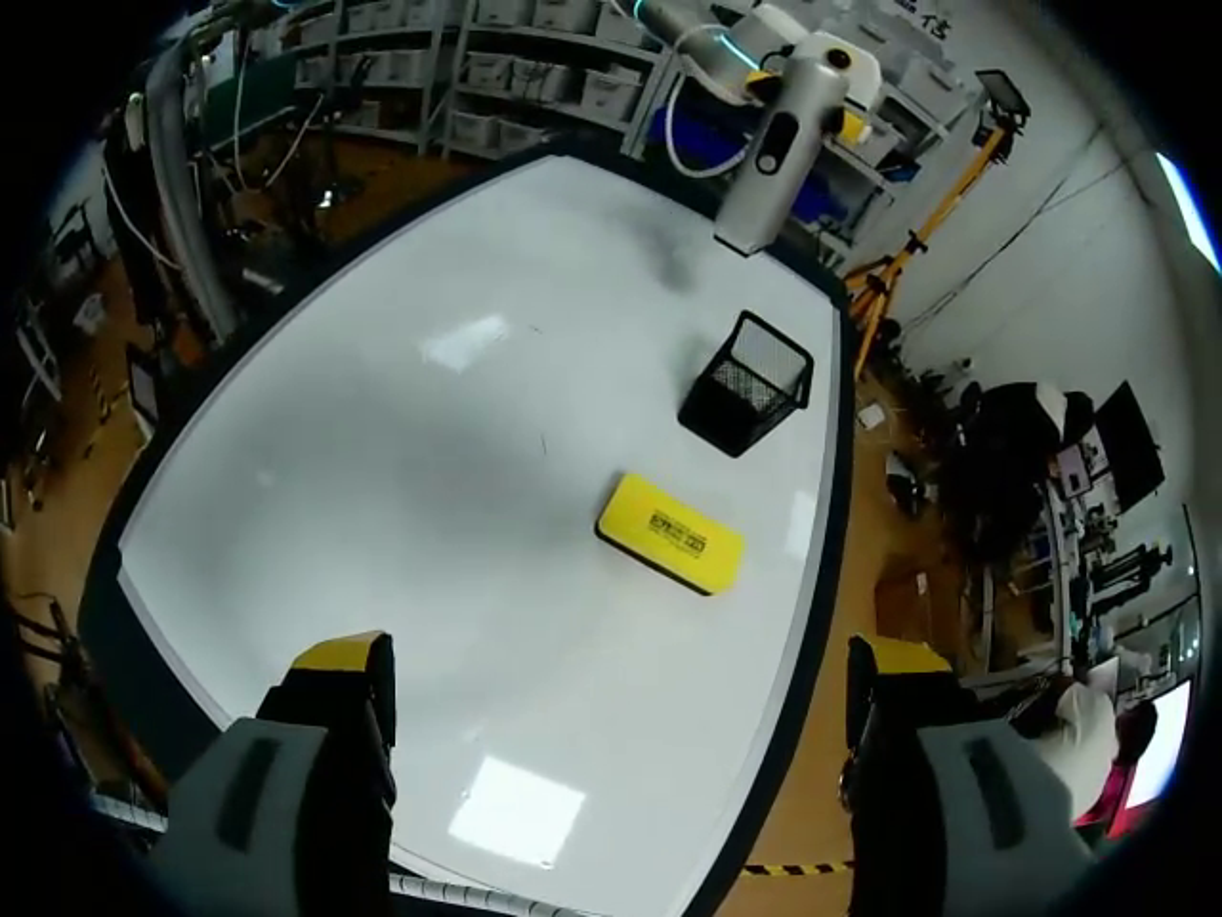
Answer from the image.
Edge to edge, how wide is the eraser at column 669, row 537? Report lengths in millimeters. About 55 mm, judging by the image.
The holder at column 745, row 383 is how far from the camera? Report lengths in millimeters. It's roughly 302 mm from the lens.
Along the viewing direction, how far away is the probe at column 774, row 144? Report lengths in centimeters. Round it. Looks like 21 cm.
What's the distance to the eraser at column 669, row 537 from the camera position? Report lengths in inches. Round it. Roughly 11 in from the viewpoint.
